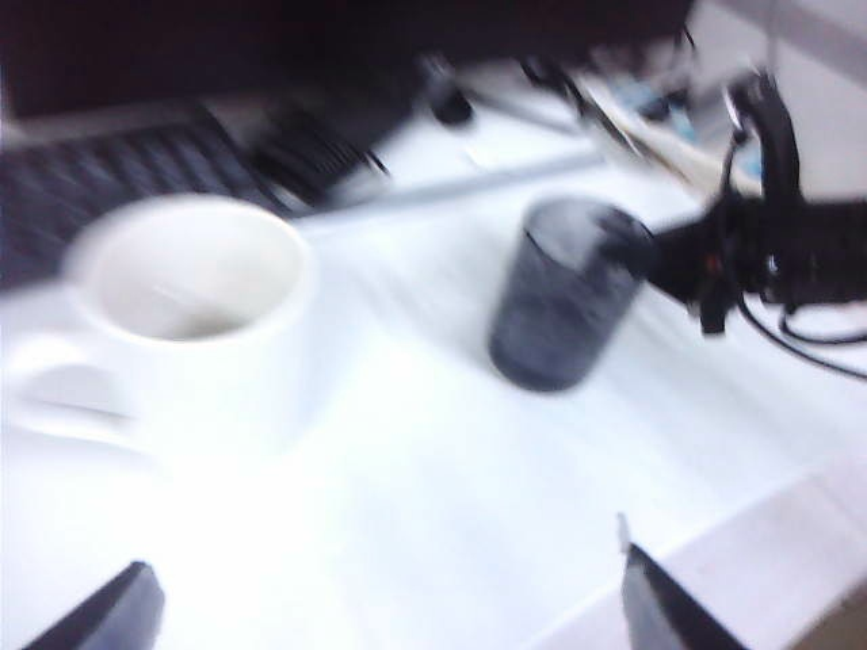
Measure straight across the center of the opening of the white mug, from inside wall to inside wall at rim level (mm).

78 millimeters

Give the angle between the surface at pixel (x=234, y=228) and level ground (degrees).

82°

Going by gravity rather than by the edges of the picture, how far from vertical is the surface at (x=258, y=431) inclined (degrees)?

4°

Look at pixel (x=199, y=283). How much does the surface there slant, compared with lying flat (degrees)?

84°

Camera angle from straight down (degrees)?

43°

